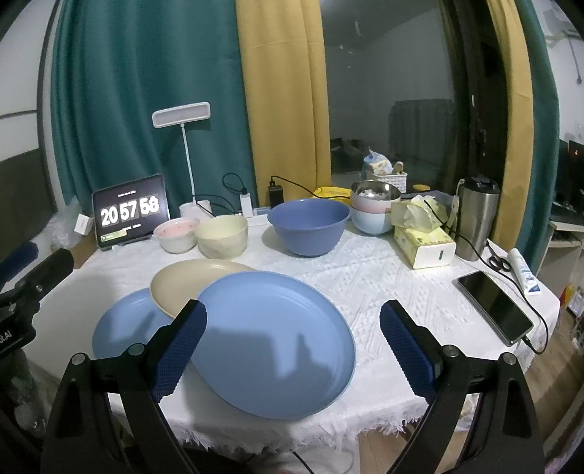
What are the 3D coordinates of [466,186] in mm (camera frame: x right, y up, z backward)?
(325, 95, -341)

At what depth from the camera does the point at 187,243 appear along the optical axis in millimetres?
507

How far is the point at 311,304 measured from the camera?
0.31 m

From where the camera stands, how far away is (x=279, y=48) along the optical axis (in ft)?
1.46

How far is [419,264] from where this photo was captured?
38.1 centimetres

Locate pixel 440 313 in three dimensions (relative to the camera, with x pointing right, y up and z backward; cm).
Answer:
(22.1, -11.5, -28.5)

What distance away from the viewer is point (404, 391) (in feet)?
0.64

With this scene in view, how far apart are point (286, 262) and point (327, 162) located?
0.34 m

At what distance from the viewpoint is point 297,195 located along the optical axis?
2.254 ft

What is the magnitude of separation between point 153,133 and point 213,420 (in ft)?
2.39

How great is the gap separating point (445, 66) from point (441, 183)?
712 millimetres

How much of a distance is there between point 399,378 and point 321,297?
0.15 meters

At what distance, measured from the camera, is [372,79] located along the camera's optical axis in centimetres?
79.8

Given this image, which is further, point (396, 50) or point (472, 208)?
point (396, 50)

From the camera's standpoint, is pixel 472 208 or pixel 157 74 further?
pixel 157 74

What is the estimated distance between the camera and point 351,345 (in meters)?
0.26

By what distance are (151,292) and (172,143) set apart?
1.588 feet

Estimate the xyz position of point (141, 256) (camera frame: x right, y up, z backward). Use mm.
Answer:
(-380, -50, -505)

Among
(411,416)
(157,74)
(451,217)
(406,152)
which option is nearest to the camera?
(411,416)

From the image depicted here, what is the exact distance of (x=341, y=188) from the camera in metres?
0.65

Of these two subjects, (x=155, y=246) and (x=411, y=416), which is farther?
(x=155, y=246)

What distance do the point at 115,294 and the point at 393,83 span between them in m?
1.25

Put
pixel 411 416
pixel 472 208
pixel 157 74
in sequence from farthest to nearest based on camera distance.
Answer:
pixel 157 74
pixel 472 208
pixel 411 416
